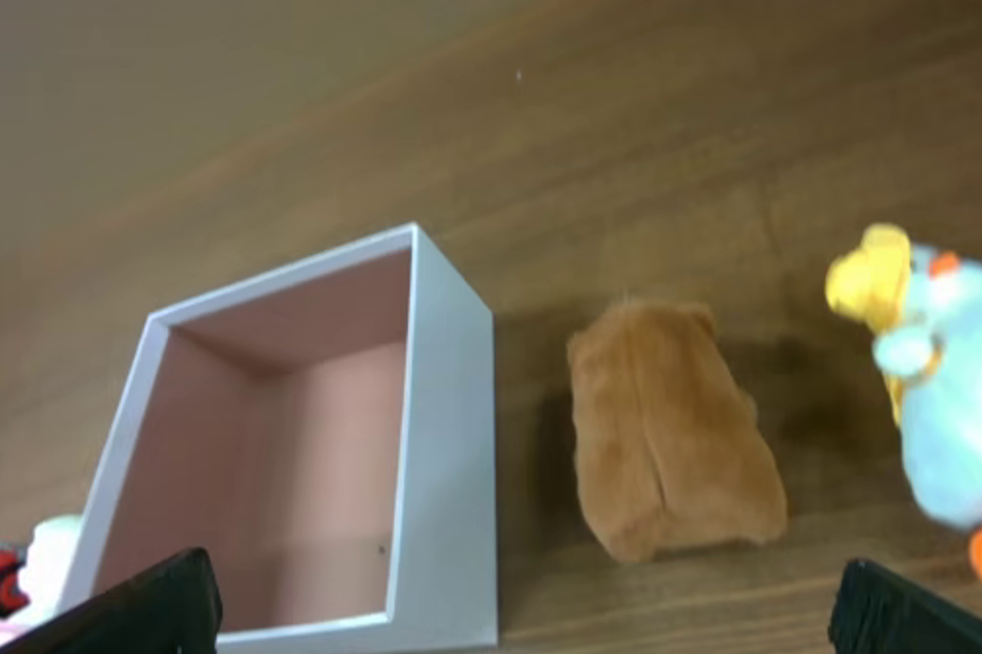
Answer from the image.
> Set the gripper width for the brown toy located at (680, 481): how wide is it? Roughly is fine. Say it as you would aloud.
Seven centimetres
